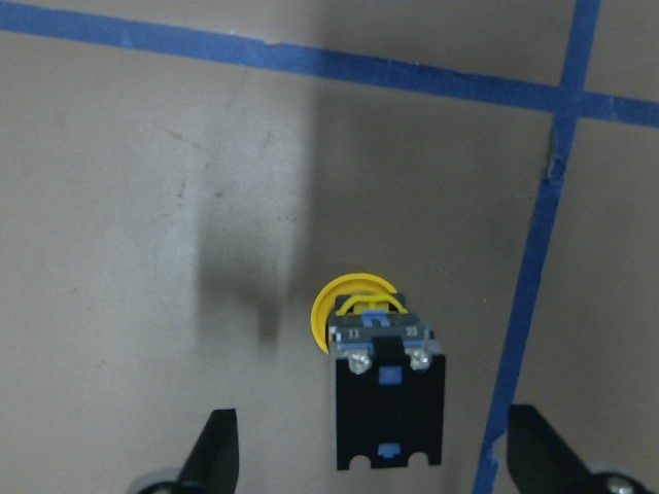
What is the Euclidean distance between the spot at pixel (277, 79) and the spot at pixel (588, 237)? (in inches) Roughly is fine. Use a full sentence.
Measured point to point, the spot at pixel (277, 79) and the spot at pixel (588, 237) are 6 in apart.
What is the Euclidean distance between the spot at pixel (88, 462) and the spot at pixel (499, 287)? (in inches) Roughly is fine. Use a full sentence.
Measured point to point, the spot at pixel (88, 462) and the spot at pixel (499, 287) are 8 in apart.
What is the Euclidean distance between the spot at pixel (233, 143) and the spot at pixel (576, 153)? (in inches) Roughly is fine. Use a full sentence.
Measured point to point, the spot at pixel (233, 143) and the spot at pixel (576, 153) are 5 in apart.
